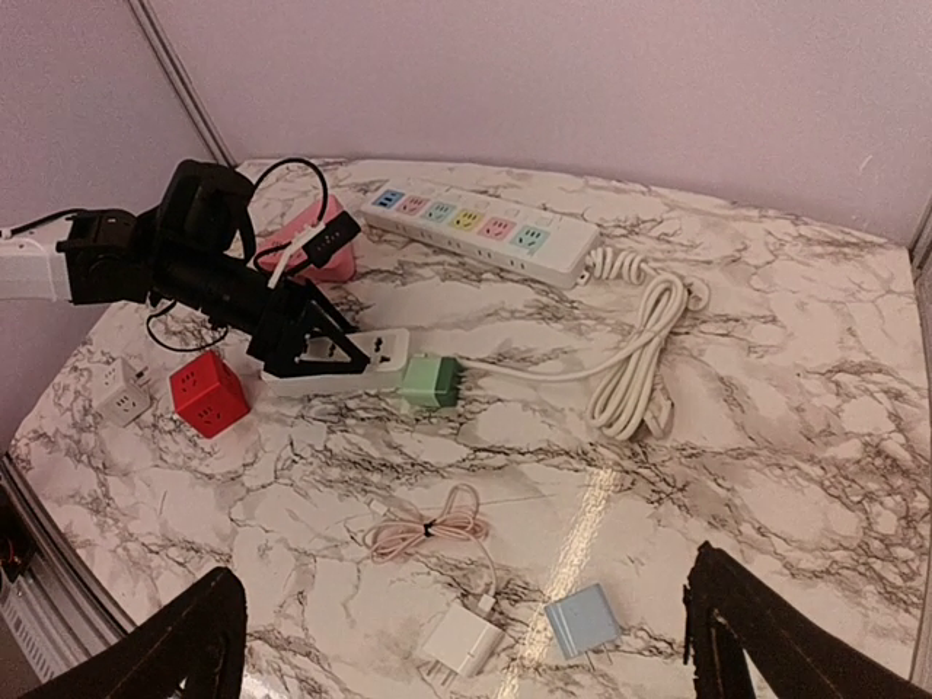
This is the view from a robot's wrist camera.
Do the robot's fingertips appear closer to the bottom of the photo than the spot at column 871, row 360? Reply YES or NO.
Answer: YES.
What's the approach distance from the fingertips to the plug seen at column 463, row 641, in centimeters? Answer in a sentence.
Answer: The approach depth from the fingertips to the plug seen at column 463, row 641 is about 12.3 centimeters.
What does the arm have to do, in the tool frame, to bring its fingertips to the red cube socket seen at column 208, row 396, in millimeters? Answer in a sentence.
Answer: The fingertips will meet the red cube socket seen at column 208, row 396 after a gripper-frame move of 243 millimeters to the left, 159 millimeters down and 331 millimeters forward.
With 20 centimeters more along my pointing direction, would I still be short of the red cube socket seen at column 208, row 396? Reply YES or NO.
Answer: YES.
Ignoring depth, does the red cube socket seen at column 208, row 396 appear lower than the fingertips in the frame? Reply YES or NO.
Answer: NO.
